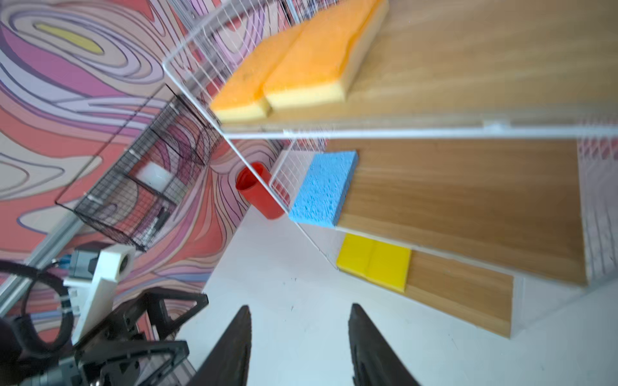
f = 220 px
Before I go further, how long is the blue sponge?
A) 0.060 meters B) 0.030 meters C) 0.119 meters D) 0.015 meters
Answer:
C
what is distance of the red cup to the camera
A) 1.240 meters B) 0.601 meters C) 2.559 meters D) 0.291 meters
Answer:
B
